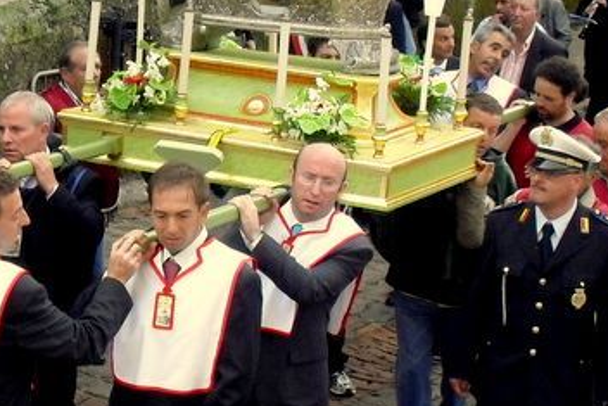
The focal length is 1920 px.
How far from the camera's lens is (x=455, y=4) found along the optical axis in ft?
61.1

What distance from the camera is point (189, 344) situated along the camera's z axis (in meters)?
6.12

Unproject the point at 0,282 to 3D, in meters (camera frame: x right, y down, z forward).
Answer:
(-0.91, 0.24, 5.76)

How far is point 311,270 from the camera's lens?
7000 millimetres

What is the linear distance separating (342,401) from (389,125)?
185 centimetres

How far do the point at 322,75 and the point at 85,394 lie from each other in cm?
217

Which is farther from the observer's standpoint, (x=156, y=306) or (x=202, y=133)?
(x=202, y=133)

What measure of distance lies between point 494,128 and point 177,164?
9.46 feet

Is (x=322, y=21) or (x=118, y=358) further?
(x=322, y=21)

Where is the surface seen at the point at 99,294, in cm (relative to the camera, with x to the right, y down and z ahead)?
(-65, 29, 607)

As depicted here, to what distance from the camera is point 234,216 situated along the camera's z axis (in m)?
6.86

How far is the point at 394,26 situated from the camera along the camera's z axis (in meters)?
13.0

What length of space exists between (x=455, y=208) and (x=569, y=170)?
1298 millimetres

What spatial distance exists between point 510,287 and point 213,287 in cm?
158

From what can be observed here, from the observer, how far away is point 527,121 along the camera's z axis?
9.37 meters

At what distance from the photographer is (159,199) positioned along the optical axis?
242 inches

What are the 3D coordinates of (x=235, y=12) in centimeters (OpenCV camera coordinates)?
(-31, -85, 865)

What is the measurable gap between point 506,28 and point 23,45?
3.67 meters

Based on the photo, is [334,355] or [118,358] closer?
[118,358]

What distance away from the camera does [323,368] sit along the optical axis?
7.16m

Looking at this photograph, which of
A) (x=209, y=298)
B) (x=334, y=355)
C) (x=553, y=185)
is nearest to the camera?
(x=209, y=298)

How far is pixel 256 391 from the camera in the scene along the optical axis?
7.08m

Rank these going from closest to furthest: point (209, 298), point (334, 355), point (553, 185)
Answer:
point (209, 298) → point (553, 185) → point (334, 355)
